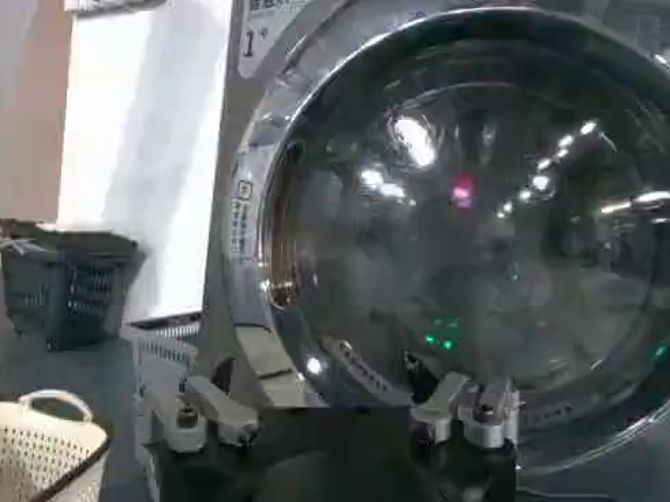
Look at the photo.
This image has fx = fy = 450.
Operator: For this image, is the camera closer to pixel (321, 351) or not, when compared with pixel (19, 302)?
[A] Yes
[B] No
Robot: [A]
Operator: For this image, is the camera closer to pixel (524, 356) or not, when compared with pixel (116, 347)?
[A] No
[B] Yes
Robot: [B]
Operator: For this image, is the camera closer to pixel (269, 148) or not, when compared with pixel (169, 205)?
[A] Yes
[B] No
Robot: [A]
Operator: Let me know the depth of pixel (272, 229).
[A] 54.7 cm
[B] 263.9 cm
[C] 92.4 cm
[D] 156.2 cm
Robot: [A]
